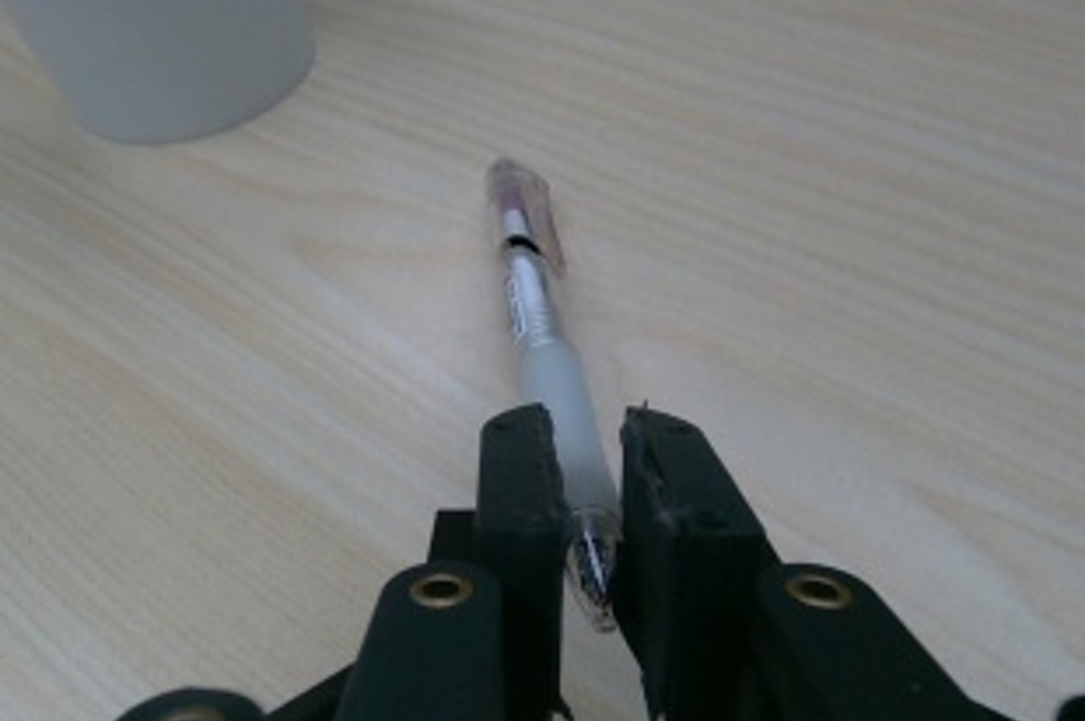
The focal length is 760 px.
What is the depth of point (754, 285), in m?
0.185
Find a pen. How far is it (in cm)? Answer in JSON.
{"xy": [596, 533], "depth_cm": 9.0}
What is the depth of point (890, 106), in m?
0.221
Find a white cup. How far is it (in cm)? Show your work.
Location: (169, 68)
Edges: (47, 71), (306, 71)
Apparent size = 306 - 47 = 259 px
Actual size ≈ 7.3 cm
Distance = focal length · actual size / apparent size = 760 · 7.3 / 259 = 21.4 cm
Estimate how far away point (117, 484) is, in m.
0.164
